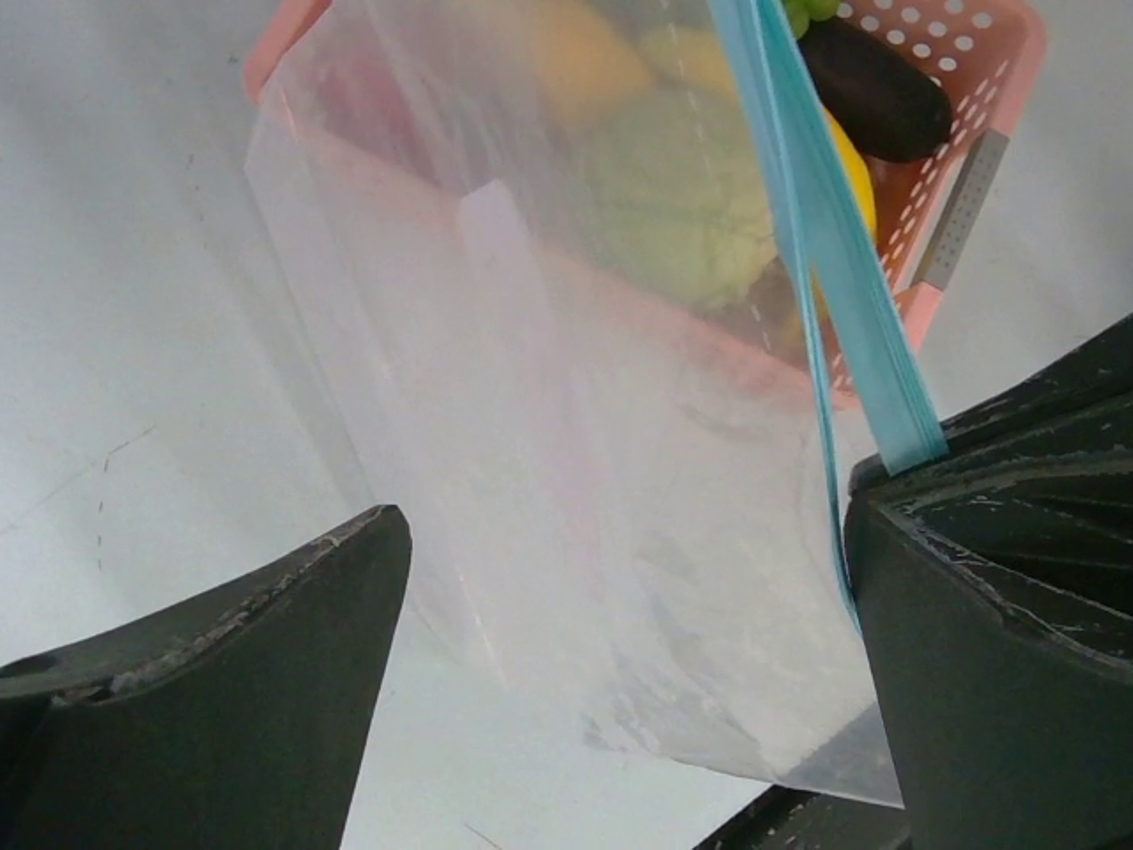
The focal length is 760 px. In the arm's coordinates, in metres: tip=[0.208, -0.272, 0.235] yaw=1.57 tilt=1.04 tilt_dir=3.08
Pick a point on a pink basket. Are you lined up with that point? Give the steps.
Pink basket: at (967, 39)
Going straight down, the gripper lands at: (584, 544)
Gap right in the image ~ 0.179 m
Gap up in the image ~ 0.234 m
Image right, in the arm's axes = (cos(yaw), sin(yaw)) = (cos(1.57), sin(1.57)) = (0.001, 1.000)
Image up, in the arm's axes = (-sin(yaw), cos(yaw)) = (-1.000, 0.001)
Move = gap right * image right + gap up * image up = 0.179 * (0.001, 1.000) + 0.234 * (-1.000, 0.001) = (-0.234, 0.179) m
Goal = tip + move = (0.208, -0.272) + (-0.234, 0.179) = (-0.026, -0.093) m
Distance to move = sqrt((-0.234)**2 + 0.179**2) = 0.295 m
Lined up (within 0.02 m)? 0.295 >= 0.02, so no
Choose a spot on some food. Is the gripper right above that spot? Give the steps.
Food: at (884, 101)
Going straight down, the gripper lands at: (584, 544)
Gap right in the image ~ 0.142 m
Gap up in the image ~ 0.208 m
Image right, in the arm's axes = (cos(yaw), sin(yaw)) = (cos(1.57), sin(1.57)) = (0.001, 1.000)
Image up, in the arm's axes = (-sin(yaw), cos(yaw)) = (-1.000, 0.001)
Move = gap right * image right + gap up * image up = 0.142 * (0.001, 1.000) + 0.208 * (-1.000, 0.001) = (-0.208, 0.142) m
Goal = tip + move = (0.208, -0.272) + (-0.208, 0.142) = (0.000, -0.130) m
Distance to move = sqrt((-0.208)**2 + 0.142**2) = 0.252 m
Lined up (within 0.02 m)? 0.252 >= 0.02, so no
